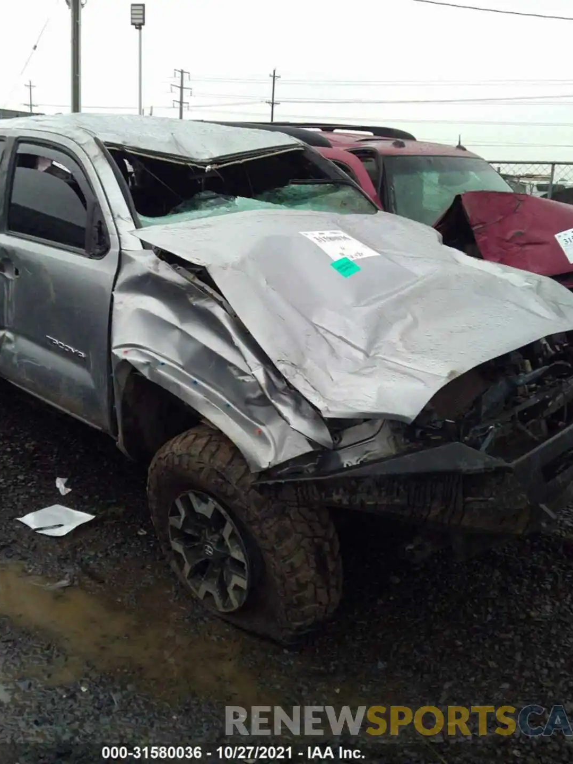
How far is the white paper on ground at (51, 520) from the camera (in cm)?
353.1
